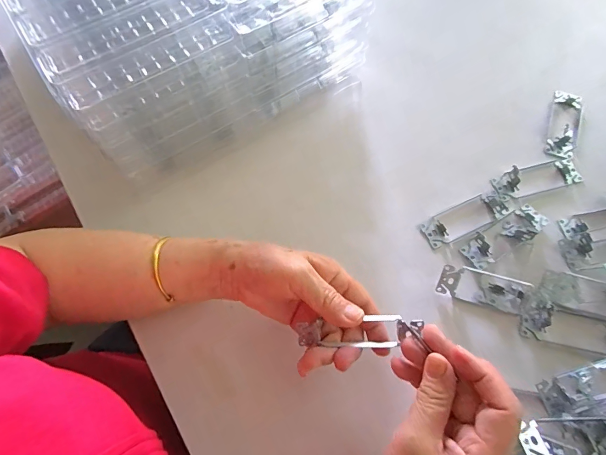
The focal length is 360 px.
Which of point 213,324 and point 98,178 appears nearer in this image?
point 213,324

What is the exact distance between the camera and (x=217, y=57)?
0.356 m

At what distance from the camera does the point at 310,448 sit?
0.366m

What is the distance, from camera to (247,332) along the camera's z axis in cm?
39.6

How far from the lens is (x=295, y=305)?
1.115ft

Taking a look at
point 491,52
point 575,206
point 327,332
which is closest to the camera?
point 327,332

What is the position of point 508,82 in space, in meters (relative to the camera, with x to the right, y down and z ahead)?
(0.299, -0.211, 0.517)

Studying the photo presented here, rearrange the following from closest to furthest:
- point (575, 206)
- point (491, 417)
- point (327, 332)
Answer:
point (491, 417) → point (327, 332) → point (575, 206)

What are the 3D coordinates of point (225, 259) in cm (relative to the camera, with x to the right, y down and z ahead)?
(-7.2, 3.0, 32.8)

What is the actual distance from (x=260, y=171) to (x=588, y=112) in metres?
0.446

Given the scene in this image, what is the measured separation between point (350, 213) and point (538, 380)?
0.254 metres

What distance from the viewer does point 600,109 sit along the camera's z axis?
18.92 inches

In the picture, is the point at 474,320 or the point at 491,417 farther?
the point at 474,320

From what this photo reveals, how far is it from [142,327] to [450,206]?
37.3 centimetres

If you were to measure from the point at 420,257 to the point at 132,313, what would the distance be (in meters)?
0.314

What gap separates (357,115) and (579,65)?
340 mm

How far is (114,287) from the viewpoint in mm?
342

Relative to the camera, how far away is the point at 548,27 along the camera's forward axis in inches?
21.96

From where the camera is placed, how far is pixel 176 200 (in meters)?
0.437

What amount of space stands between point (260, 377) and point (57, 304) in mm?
219

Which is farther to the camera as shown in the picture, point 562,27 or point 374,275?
point 562,27

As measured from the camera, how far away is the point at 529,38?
55.1cm

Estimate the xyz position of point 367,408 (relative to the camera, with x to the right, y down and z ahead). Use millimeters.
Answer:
(66, 186, 365)
